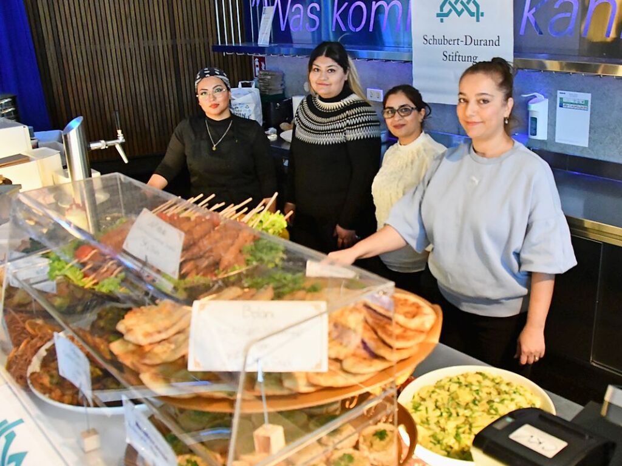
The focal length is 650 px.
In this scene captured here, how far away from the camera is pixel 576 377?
342cm

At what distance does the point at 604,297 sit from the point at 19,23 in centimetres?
552

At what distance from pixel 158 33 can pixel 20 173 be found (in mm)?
3991

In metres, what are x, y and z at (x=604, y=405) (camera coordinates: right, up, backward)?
(0.55, -0.32, -1.22)

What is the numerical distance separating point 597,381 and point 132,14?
18.0 ft

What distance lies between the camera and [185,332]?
4.55 feet

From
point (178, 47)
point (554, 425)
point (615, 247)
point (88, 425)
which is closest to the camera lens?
point (554, 425)

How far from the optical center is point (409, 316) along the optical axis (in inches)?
57.8

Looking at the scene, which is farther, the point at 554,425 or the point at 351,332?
the point at 351,332

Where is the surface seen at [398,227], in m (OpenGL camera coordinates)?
(0.34, 0.02, -2.52)

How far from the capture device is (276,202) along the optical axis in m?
4.70

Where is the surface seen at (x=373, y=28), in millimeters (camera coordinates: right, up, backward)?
(472, 1549, -4898)

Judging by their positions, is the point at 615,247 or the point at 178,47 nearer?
the point at 615,247

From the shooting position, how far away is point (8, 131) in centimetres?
330

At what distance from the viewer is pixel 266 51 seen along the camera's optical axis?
534cm

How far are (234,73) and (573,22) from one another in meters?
4.16

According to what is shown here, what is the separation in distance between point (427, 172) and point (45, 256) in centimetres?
144

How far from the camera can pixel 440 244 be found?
250 cm

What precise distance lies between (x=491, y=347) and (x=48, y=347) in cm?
166

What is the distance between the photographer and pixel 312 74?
3.62 metres

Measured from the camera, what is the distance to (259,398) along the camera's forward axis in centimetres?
121

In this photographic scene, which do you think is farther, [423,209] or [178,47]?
[178,47]

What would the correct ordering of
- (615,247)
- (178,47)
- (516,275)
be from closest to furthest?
(516,275)
(615,247)
(178,47)
